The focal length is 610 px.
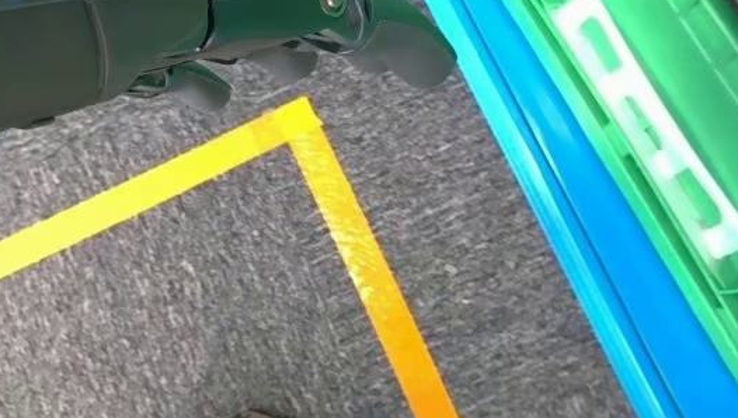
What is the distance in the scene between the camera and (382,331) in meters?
0.54

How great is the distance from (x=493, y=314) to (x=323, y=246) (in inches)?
6.29

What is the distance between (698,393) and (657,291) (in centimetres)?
5.9

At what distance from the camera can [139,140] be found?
22.83 inches

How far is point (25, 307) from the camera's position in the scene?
1.793ft

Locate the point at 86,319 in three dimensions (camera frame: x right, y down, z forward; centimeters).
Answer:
(-26.8, 10.5, 54.5)

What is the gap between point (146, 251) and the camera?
0.56 m

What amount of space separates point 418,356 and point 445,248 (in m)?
0.10

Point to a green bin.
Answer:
(702, 119)

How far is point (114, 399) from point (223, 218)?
0.643 ft

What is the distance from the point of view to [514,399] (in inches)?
20.85

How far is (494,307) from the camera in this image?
544mm

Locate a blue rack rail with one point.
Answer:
(533, 191)

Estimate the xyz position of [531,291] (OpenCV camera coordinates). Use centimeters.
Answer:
(13.8, 7.1, 54.7)

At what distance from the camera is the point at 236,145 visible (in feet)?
1.90

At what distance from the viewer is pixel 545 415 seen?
52.6cm
